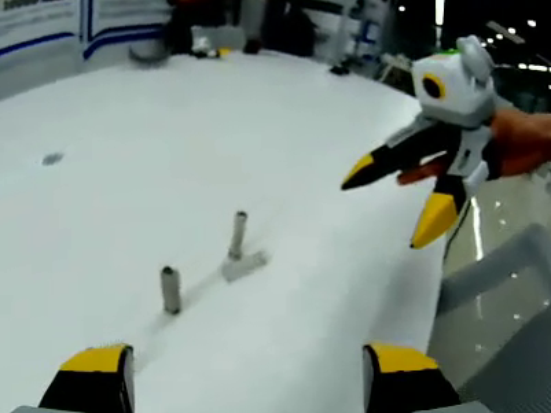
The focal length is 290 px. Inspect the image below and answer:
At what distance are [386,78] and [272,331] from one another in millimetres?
5420

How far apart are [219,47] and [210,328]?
1509 millimetres

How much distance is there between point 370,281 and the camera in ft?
1.062

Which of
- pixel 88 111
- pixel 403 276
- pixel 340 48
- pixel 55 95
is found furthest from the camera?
pixel 340 48

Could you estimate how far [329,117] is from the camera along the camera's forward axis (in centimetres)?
75.7

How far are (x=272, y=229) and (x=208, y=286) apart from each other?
11.7 cm

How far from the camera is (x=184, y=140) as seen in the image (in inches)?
19.67

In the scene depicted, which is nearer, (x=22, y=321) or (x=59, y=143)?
(x=22, y=321)

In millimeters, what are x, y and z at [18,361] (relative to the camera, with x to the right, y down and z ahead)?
(-219, 137, 151)

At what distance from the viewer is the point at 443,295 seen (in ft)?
1.109

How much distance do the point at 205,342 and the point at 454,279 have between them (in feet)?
1.069

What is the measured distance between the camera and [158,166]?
42.1 cm

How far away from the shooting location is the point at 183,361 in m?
0.208

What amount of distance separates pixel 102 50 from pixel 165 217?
2245 mm

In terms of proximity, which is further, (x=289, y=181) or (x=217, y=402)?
(x=289, y=181)

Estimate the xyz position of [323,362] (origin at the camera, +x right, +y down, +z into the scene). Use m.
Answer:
(0.047, 0.140, 0.234)

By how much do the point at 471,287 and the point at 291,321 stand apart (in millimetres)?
243

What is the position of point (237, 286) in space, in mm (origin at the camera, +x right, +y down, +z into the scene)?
(-38, 80, 284)

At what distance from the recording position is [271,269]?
1.017ft

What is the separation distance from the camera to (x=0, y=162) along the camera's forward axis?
34.5 cm

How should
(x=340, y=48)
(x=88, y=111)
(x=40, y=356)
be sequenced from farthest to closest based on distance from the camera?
(x=340, y=48)
(x=88, y=111)
(x=40, y=356)

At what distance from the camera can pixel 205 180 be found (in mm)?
414

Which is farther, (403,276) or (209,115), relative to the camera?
(209,115)
